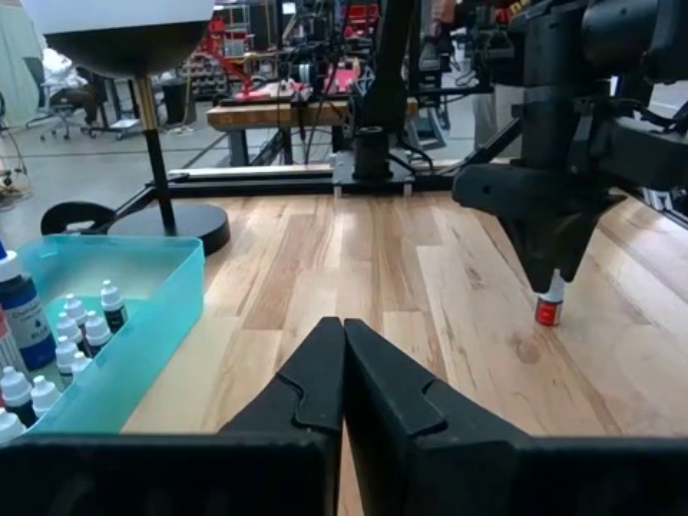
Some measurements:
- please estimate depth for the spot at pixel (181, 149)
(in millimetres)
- 3549 millimetres
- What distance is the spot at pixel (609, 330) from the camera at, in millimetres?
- 400 millimetres
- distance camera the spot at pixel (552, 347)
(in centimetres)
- 38.0 centimetres
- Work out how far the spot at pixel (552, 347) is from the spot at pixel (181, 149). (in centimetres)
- 360.2 centimetres
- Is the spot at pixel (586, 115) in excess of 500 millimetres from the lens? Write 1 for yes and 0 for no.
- 0
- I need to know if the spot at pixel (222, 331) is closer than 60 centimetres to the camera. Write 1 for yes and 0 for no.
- 1
